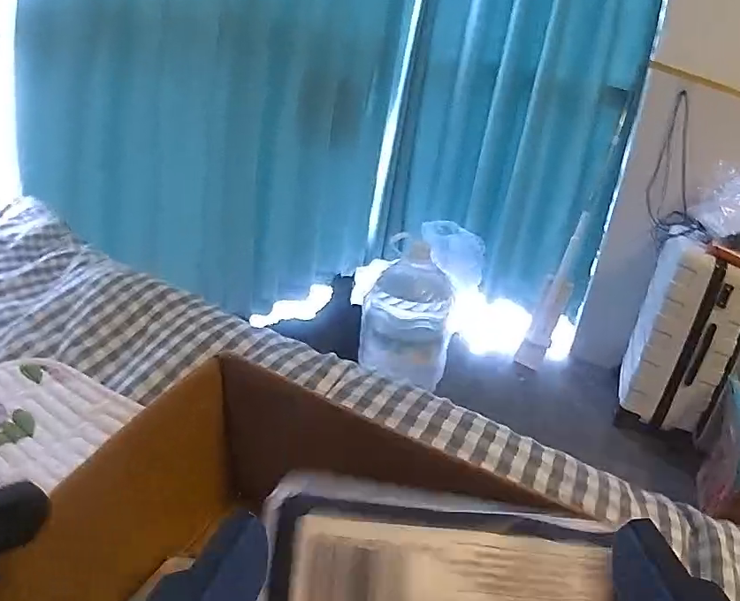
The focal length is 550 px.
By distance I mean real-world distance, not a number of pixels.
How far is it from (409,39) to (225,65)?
90.3 centimetres

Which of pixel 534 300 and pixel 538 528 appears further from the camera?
pixel 534 300

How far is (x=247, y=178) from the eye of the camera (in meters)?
1.53

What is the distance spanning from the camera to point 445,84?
1968mm

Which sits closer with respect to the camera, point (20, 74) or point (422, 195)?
point (20, 74)

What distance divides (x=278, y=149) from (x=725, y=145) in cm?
144.5

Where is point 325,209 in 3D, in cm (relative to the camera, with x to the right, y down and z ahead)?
(-16.0, -32.3, 192.2)

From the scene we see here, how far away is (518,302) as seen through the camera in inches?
82.43

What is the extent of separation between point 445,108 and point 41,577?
2060mm

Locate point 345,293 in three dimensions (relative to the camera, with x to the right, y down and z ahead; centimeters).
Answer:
(-9.0, -2.5, 198.5)

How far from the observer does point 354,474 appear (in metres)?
0.24

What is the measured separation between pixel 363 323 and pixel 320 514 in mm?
1412

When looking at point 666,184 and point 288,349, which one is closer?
point 288,349

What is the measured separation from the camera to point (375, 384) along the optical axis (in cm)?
41.5

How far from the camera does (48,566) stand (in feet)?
0.56

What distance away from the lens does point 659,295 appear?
4.849ft

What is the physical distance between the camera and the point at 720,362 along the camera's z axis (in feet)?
4.41

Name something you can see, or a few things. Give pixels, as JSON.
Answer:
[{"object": "water jug", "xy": [404, 311]}]
